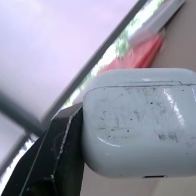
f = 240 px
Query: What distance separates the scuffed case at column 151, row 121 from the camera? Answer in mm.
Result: 81 millimeters.
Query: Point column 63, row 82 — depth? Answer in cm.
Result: 81.1 centimeters.
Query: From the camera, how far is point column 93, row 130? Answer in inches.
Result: 3.2 inches.
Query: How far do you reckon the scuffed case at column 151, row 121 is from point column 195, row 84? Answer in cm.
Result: 2.4 centimeters.
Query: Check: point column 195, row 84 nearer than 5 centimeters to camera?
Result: No.
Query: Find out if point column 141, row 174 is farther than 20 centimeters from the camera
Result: No.
